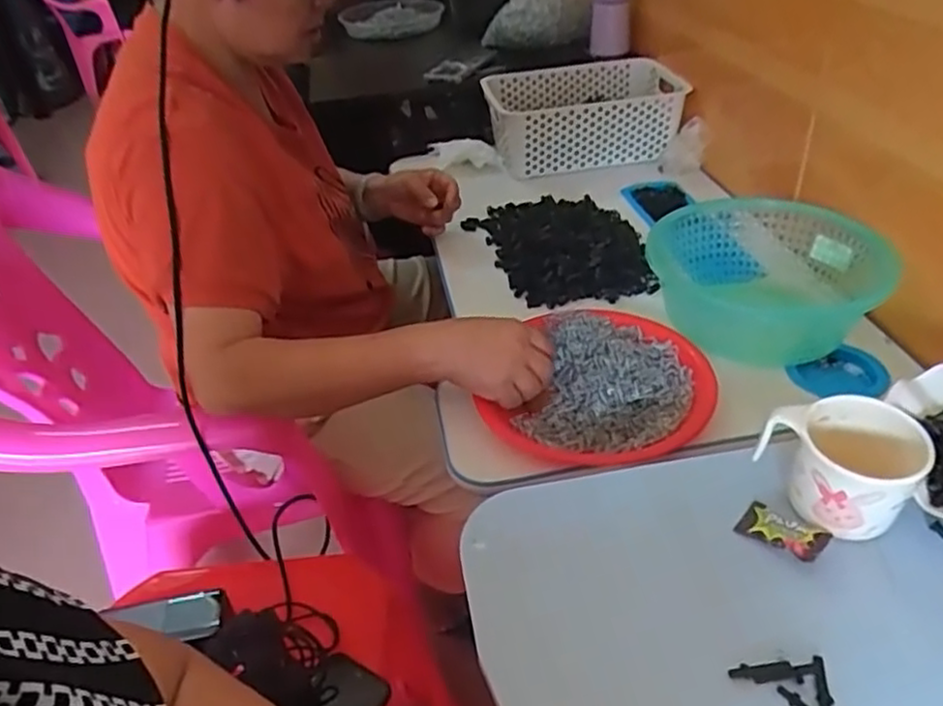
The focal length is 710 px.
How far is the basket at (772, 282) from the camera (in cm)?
76.9
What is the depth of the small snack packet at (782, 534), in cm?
47.3
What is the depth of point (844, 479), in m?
0.44
